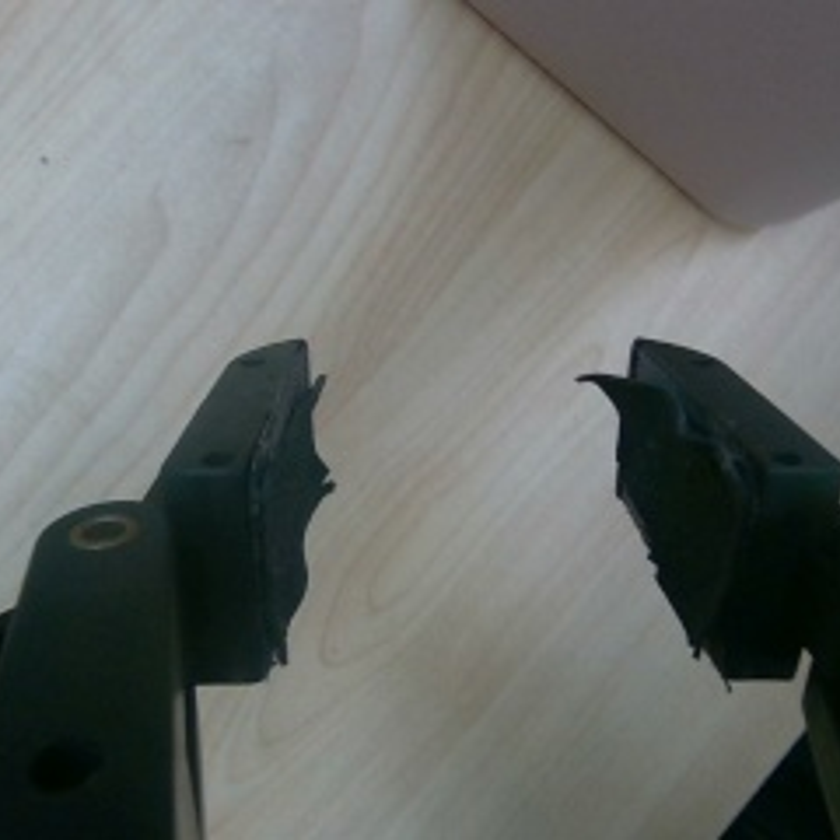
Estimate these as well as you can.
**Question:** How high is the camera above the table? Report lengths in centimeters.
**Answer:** 22.6 cm

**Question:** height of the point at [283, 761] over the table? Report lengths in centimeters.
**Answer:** 0.0 cm

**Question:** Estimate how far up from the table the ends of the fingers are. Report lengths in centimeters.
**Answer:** 11.9 cm

